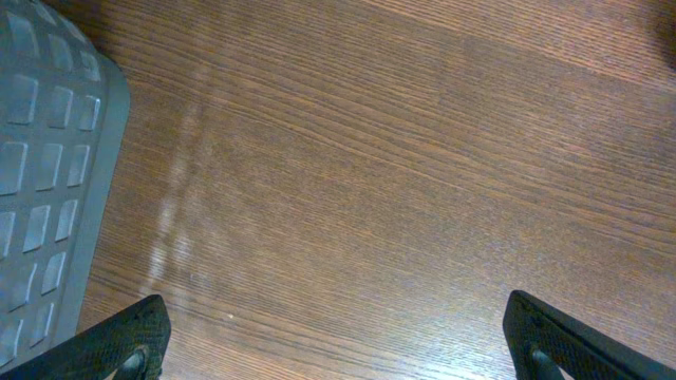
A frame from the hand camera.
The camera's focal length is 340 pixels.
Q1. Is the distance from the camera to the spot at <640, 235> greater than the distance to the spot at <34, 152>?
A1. Yes

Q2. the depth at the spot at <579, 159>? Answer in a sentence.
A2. I'd estimate 25cm.

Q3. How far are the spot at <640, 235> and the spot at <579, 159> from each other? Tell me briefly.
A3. Estimated: 7cm.

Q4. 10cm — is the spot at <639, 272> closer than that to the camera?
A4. No

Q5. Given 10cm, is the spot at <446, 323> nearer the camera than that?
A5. No

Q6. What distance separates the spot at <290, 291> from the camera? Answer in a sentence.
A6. It's about 27cm away.

